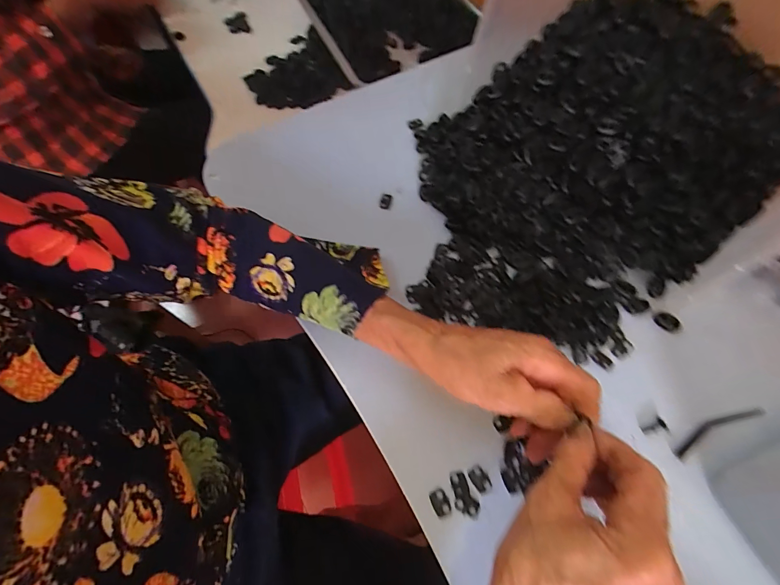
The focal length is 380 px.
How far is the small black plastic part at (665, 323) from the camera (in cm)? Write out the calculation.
Edges: (654, 314), (679, 330)
Physical span ≈ 2.6 cm
Apparent span = sqrt((679 - 654)^2 + (330 - 314)^2) = 30 px
Distance = focal length * physical span / apparent span = 380 * 2.6 / 30 = 32.9 cm
